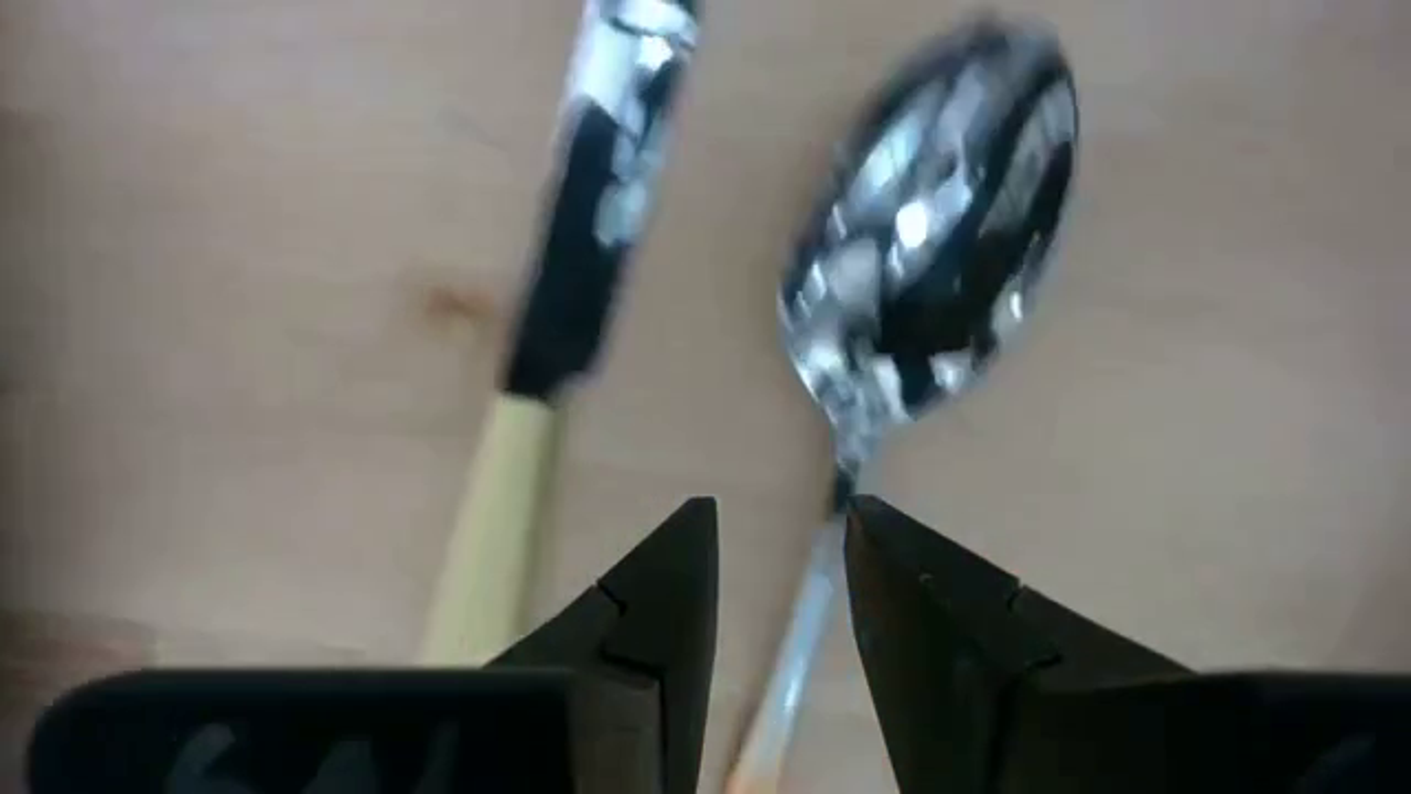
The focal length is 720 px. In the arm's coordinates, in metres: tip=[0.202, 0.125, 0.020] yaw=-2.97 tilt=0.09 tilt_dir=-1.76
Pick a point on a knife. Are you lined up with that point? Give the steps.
Knife: at (578, 243)
Spot straight below the gripper: (756, 447)
Error right in the picture ≈ -0.034 m
Error up in the picture ≈ 0.040 m
Picture right, in the arm's axes = (cos(yaw), sin(yaw)) = (cos(-2.97), sin(-2.97)) = (-0.985, -0.171)
Picture up, in the arm's axes = (-sin(yaw), cos(yaw)) = (0.171, -0.985)
Move = error right × picture right + error up × picture up = -0.034 × (-0.985, -0.171) + 0.040 × (0.171, -0.985) = (0.040, -0.034) m
Goal = tip + move = (0.202, 0.125) + (0.040, -0.034) = (0.242, 0.091) m
Length of the move = √(0.040² + (-0.034)²) = 0.052 m
Lined up (within 0.02 m)? 0.052 ≥ 0.02, so no
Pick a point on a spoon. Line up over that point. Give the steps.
Spoon: at (938, 199)
Spot straight below the gripper: (756, 447)
Error right in the picture ≈ 0.029 m
Error up in the picture ≈ 0.048 m
Picture right, in the arm's axes = (cos(yaw), sin(yaw)) = (cos(-2.97), sin(-2.97)) = (-0.985, -0.171)
Picture up, in the arm's axes = (-sin(yaw), cos(yaw)) = (0.171, -0.985)
Move = error right × picture right + error up × picture up = 0.029 × (-0.985, -0.171) + 0.048 × (0.171, -0.985) = (-0.020, -0.052) m
Goal = tip + move = (0.202, 0.125) + (-0.020, -0.052) = (0.182, 0.073) m
Length of the move = √((-0.020)² + (-0.052)²) = 0.056 m
Lined up already (within 0.02 m)? 0.056 ≥ 0.02, so no
